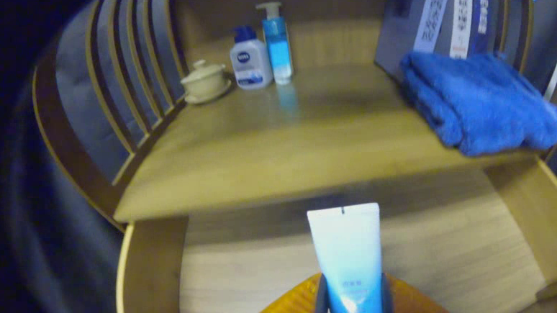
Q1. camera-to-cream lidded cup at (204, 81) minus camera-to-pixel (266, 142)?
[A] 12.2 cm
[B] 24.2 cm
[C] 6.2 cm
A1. A

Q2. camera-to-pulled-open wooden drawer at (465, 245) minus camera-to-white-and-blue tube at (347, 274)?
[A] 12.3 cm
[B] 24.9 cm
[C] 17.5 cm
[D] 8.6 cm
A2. D

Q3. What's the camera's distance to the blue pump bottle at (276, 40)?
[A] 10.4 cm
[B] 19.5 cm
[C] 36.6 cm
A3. C

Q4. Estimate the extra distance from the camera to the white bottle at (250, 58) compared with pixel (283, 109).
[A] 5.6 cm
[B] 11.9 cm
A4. A

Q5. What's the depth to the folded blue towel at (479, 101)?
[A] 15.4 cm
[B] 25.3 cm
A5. A

